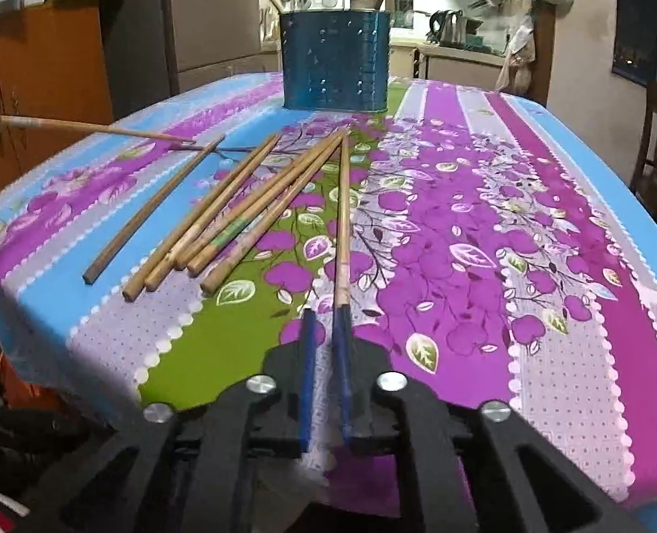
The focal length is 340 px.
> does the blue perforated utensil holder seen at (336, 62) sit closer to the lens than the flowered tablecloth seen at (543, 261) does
nope
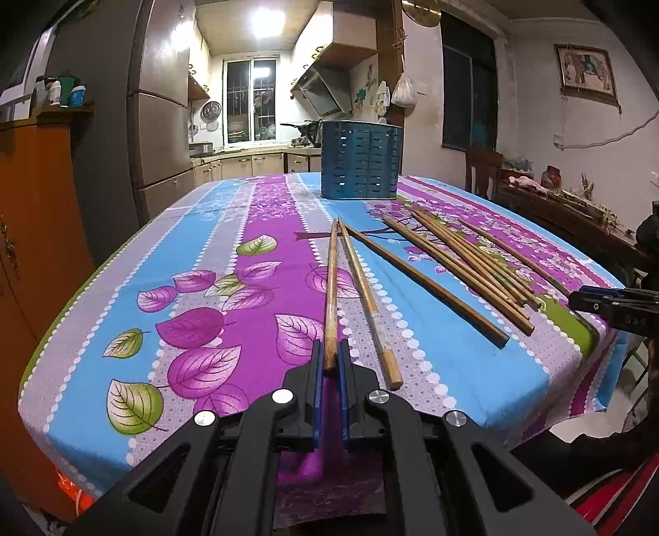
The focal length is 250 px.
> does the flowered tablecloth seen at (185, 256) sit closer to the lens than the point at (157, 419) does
nope
